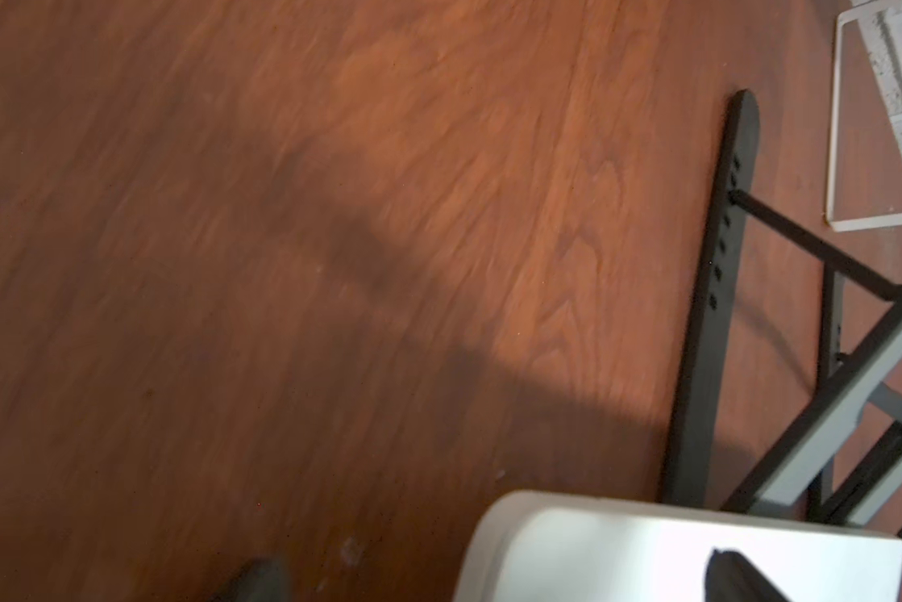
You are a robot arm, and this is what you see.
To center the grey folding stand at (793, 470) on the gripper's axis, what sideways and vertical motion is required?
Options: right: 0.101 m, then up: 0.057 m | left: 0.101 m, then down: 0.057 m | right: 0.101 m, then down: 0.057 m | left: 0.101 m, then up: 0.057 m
right: 0.101 m, then down: 0.057 m
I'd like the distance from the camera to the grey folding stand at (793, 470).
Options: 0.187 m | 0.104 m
0.187 m
